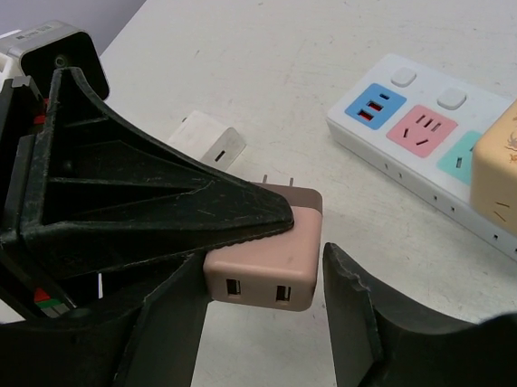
<question>For an observer opposite the camera and looking at it, does the plug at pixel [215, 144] appear to the left of the white power strip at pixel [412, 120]?</question>
<answer>no</answer>
<question>Would moving the gripper left in the camera's view bring it closer to the white power strip?</question>
<answer>no</answer>
